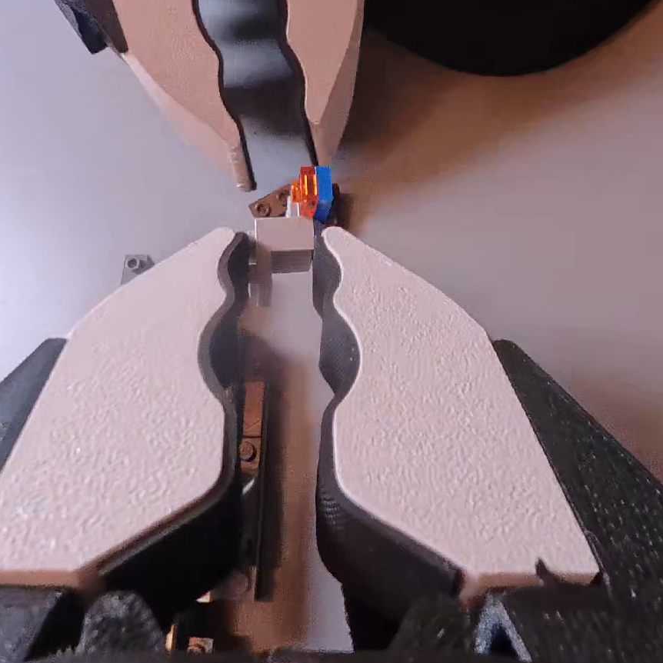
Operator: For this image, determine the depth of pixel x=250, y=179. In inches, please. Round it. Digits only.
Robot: 8
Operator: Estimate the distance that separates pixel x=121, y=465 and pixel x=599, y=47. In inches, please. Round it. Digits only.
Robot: 8
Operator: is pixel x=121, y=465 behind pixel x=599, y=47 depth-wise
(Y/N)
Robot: N
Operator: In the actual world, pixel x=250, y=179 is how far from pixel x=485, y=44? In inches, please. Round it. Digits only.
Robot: 4
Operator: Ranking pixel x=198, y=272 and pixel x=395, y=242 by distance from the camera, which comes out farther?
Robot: pixel x=395, y=242
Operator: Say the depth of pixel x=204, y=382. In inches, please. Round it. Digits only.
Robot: 3
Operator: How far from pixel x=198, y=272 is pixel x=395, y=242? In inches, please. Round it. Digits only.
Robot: 4
